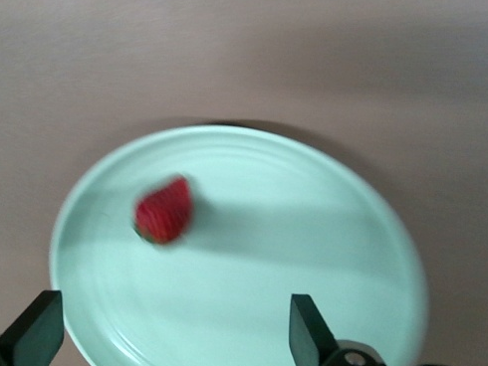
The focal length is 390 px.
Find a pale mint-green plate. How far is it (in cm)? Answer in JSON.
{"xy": [181, 324], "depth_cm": 24.9}
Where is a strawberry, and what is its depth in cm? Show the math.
Location: (163, 213)
Opposite edges: (136, 231), (191, 198)
Size in the image = √((191 - 136)² + (231 - 198)²) = 64 px
True size ≈ 3.4 cm
Distance from the camera = focal length × true size / size in the image = 390 × 3.4 / 64 = 20.7 cm
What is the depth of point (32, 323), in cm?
12.4
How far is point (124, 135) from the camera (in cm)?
22.2
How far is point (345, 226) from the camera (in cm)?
20.4
